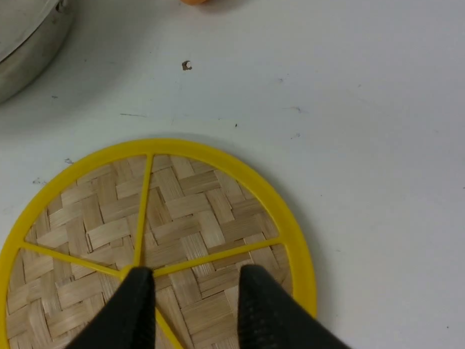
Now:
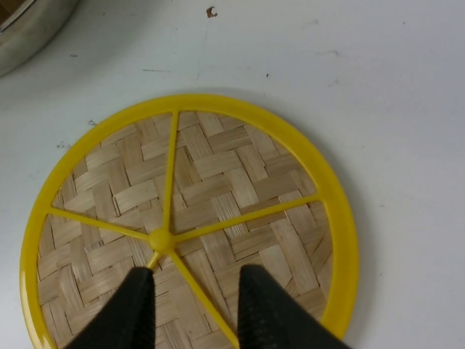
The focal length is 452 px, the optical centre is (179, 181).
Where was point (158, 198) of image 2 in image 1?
[130, 236]
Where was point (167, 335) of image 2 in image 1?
out of view
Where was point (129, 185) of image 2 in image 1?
[102, 222]
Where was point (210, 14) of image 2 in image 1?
[185, 67]
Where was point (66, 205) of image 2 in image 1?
[39, 240]
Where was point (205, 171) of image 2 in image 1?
[176, 211]
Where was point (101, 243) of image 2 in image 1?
[72, 278]
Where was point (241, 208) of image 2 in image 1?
[208, 248]
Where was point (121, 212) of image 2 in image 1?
[93, 248]
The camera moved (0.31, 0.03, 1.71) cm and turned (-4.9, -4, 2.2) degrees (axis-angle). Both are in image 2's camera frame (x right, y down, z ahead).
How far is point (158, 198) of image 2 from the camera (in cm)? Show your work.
Match in image 1: (130, 236)
Lens distortion: small
Corrected for the turn = (130, 236) rotated by (4.9, 4, -2.2) degrees = (163, 198)
Parallax in x = 163 - 158 = 5 px, too small to triangulate
Depth ≈ 29.9 cm
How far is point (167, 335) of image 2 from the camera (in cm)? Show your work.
Match in image 1: out of view, so can't triangulate
Depth ≈ 26.5 cm
